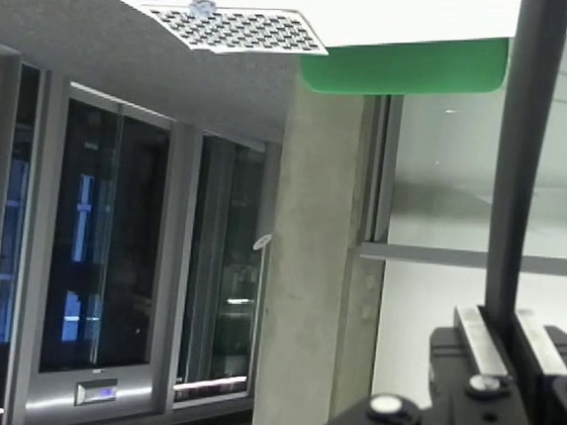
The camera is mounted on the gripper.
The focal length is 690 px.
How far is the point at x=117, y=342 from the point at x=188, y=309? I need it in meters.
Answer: approximately 0.79 metres
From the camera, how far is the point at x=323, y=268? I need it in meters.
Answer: approximately 2.11 metres
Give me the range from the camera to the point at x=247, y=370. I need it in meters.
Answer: approximately 7.35 metres
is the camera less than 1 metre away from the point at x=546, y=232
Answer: no
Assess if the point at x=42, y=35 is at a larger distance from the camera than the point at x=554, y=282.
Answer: yes
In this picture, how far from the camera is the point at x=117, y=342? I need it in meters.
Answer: approximately 6.05 metres
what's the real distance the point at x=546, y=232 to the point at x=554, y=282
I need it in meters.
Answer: approximately 0.15 metres
